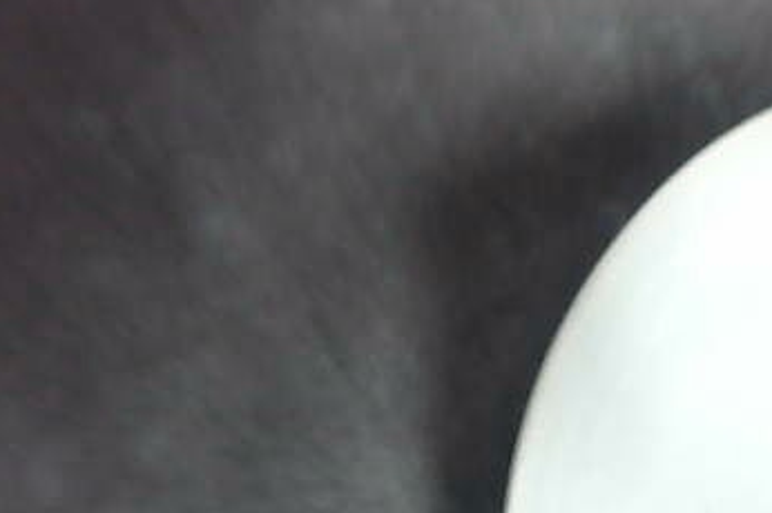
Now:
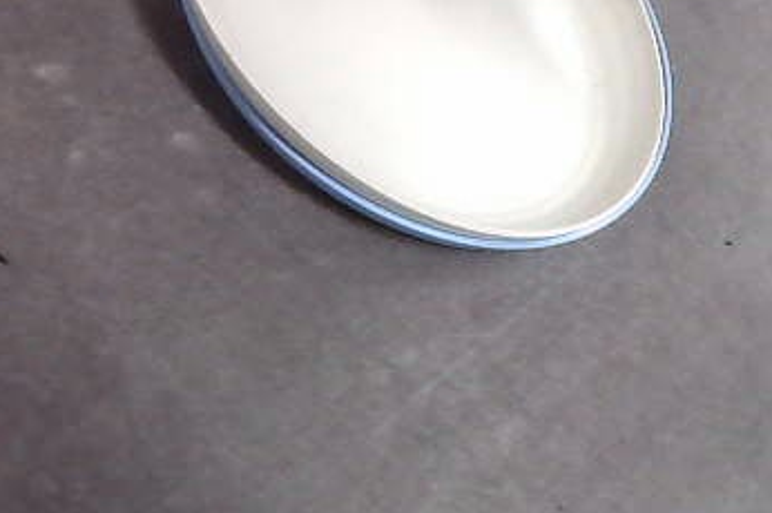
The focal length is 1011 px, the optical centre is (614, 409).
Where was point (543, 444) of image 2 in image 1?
out of view
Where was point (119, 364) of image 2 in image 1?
out of view
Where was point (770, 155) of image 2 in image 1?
out of view
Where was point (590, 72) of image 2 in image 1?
out of view
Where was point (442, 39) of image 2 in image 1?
out of view
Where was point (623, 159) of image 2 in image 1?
out of view
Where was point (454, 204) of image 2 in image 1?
out of view
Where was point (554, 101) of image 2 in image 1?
out of view
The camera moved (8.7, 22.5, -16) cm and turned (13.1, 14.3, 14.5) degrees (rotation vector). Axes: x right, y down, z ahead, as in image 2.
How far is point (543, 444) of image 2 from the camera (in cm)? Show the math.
Match in image 1: out of view, so can't triangulate
Estimated depth ≈ 37.6 cm
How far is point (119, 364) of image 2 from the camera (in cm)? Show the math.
Match in image 1: out of view, so can't triangulate
Estimated depth ≈ 30.6 cm
